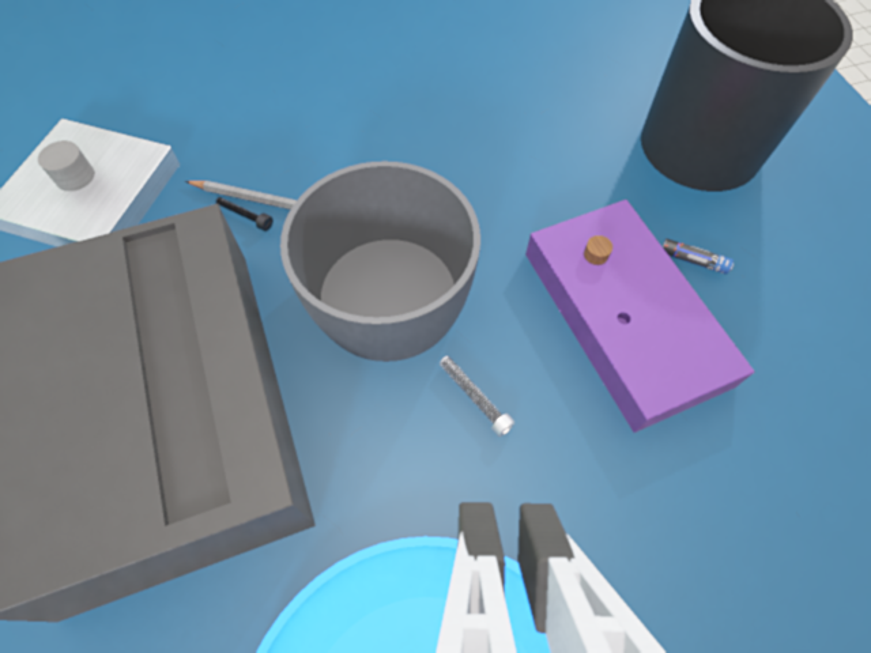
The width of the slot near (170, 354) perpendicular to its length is 2.9 centimeters.
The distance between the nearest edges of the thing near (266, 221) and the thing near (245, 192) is 0.5 centimeters.
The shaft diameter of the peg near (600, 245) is 1.6 centimeters.
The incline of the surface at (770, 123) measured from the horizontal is 89°.
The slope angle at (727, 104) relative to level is 89°.
